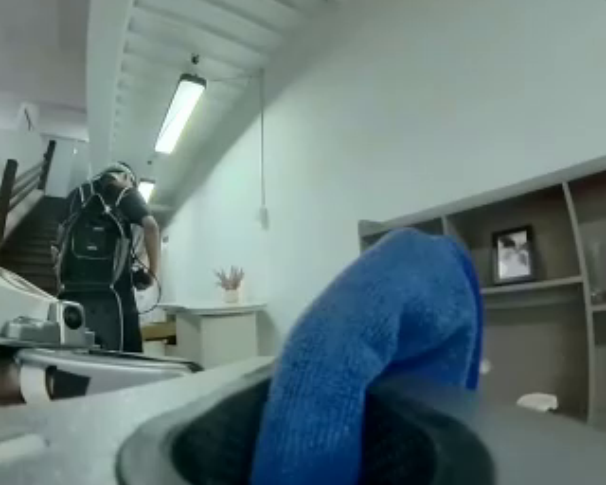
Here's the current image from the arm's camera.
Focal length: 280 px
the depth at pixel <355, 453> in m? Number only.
0.08

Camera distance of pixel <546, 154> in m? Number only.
0.63

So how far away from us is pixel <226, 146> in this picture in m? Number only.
2.64

